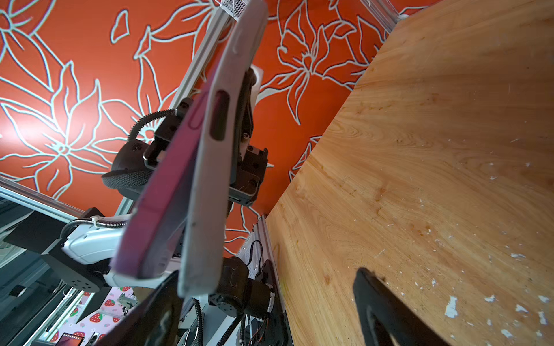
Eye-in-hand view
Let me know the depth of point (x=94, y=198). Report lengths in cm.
62.3 centimetres
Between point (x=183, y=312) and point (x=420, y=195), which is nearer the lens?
point (x=420, y=195)
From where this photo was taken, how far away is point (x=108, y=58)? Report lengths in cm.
52.6 centimetres
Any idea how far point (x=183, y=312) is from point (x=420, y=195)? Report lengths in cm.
89.2 centimetres
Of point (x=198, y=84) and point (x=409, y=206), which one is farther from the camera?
point (x=198, y=84)
